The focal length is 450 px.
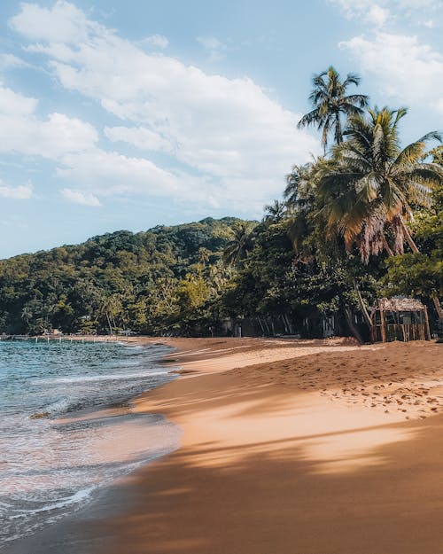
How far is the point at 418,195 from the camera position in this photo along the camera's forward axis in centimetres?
2081

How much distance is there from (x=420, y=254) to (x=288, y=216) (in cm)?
2552

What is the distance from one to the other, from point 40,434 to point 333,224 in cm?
1859

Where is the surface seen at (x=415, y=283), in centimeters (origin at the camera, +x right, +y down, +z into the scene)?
(610, 20, 1416)

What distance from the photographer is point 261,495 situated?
3760 mm

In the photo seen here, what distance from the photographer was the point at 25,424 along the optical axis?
8555 millimetres

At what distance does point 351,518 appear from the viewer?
312cm

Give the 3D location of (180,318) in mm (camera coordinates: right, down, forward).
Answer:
(-6078, 6143, 66312)

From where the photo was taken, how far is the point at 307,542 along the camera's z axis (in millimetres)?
2832

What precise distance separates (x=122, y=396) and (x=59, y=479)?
6.53 meters

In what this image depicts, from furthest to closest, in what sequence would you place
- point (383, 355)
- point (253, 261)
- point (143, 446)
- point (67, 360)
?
point (253, 261), point (67, 360), point (383, 355), point (143, 446)

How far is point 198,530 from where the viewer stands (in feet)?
10.5

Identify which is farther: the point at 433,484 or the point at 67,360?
the point at 67,360

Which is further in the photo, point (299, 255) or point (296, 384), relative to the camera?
point (299, 255)

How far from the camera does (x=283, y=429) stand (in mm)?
5953

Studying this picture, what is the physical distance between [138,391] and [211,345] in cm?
2696

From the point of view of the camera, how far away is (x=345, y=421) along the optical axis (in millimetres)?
5891

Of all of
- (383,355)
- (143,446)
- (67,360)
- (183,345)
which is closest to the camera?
(143,446)

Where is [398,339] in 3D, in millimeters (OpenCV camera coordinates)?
(8651, 3079, 22000)

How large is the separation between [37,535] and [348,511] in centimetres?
233

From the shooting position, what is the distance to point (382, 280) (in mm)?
16031

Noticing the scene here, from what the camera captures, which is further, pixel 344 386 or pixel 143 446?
pixel 344 386

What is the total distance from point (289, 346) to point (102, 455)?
2189 centimetres
